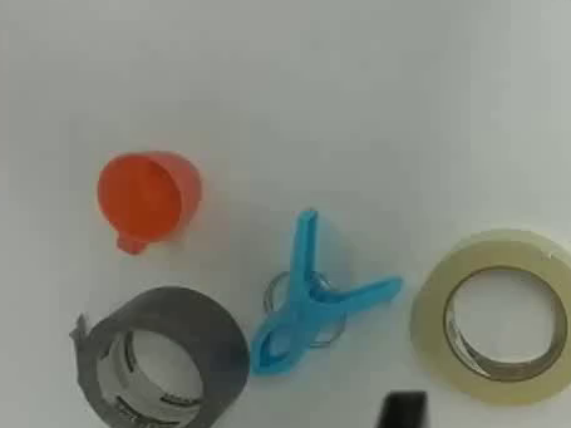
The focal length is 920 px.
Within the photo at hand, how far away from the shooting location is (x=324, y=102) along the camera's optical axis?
1.976 feet

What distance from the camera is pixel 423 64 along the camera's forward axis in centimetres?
57.5

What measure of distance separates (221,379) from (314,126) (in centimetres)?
18.2

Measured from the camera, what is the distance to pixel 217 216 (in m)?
0.649

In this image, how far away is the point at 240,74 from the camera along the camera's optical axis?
61.5cm

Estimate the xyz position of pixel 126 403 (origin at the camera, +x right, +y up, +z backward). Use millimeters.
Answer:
(-109, -134, -679)

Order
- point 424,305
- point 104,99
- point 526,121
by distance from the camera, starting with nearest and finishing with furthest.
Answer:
point 526,121 < point 424,305 < point 104,99

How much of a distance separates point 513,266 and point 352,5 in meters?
0.189

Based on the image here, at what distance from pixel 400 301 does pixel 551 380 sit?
0.116m

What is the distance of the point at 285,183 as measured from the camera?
0.626 m

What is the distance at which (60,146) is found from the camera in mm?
672

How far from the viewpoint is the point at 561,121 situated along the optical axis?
0.555 meters

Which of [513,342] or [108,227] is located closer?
[513,342]

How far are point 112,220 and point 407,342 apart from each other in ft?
0.679

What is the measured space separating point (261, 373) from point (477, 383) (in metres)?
0.154

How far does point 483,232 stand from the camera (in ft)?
1.933

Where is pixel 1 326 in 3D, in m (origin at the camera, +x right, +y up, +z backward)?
(-0.203, -0.085, -0.738)

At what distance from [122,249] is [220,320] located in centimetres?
7.9

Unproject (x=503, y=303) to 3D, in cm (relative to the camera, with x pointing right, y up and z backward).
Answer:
(14.3, -5.8, -59.9)

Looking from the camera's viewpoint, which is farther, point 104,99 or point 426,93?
point 104,99

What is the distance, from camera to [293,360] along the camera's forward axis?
65.2 cm

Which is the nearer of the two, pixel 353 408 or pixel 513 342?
pixel 513 342

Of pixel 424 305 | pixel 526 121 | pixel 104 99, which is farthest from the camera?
pixel 104 99
